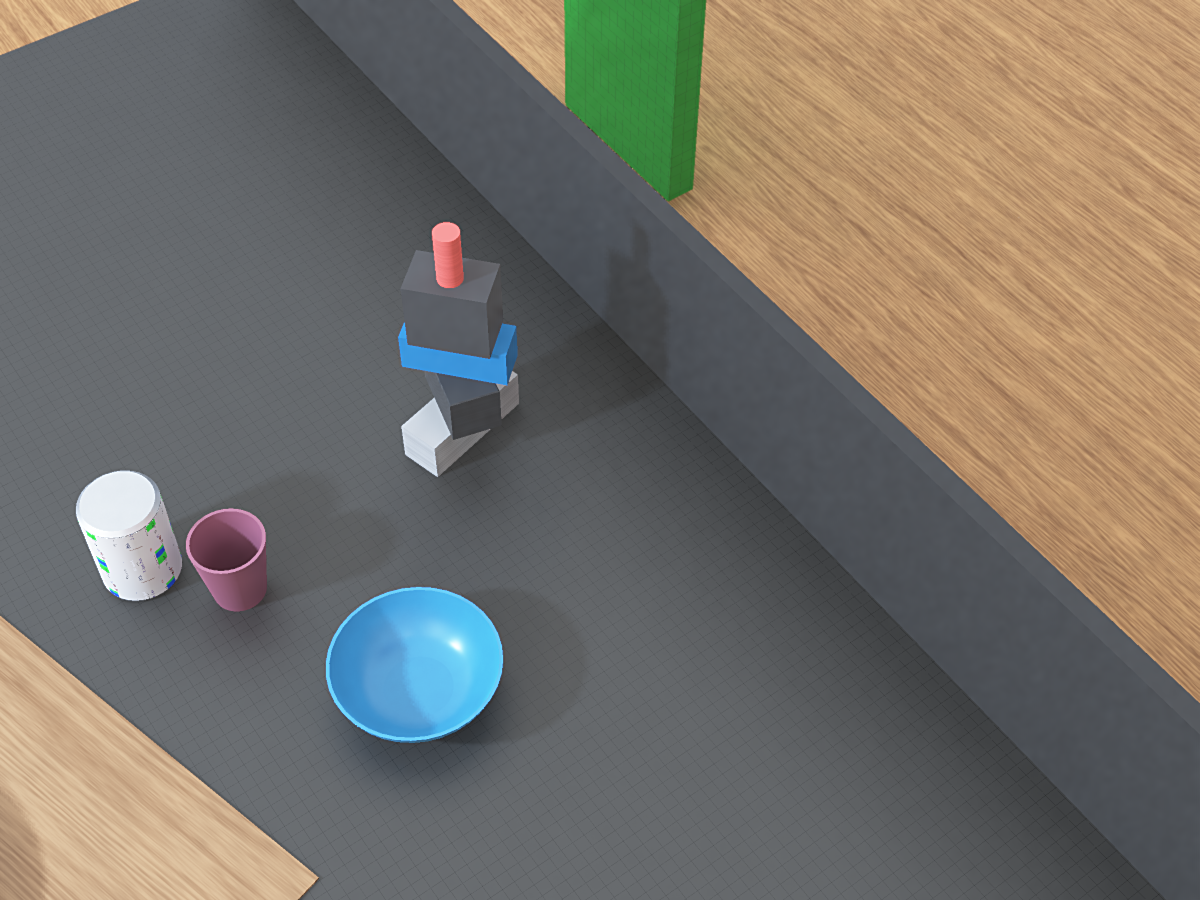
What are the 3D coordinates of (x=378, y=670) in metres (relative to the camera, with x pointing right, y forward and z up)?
(-0.199, 1.493, -0.198)

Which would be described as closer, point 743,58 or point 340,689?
point 340,689

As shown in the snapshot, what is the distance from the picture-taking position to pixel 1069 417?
279.0 cm

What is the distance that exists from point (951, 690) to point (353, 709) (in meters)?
0.531

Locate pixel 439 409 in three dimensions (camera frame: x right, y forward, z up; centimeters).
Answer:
(-15.7, 162.7, 4.0)

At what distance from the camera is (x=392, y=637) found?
1.505m

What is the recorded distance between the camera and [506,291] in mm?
1786

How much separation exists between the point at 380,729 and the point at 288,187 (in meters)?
0.714

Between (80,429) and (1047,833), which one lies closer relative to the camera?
(1047,833)

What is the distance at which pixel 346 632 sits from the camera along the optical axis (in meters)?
1.475

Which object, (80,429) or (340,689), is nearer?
(340,689)

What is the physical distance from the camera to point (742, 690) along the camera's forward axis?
4.886ft

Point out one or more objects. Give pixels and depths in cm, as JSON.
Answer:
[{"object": "bowl", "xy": [414, 664], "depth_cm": 149.8}, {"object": "can", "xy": [129, 535], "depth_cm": 146.0}]

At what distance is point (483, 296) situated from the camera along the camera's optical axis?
148.7 centimetres

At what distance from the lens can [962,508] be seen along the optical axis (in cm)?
135.0

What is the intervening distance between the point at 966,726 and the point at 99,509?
31.06 inches

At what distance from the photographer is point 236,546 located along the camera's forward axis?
5.057 feet

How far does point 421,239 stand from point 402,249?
0.082 ft
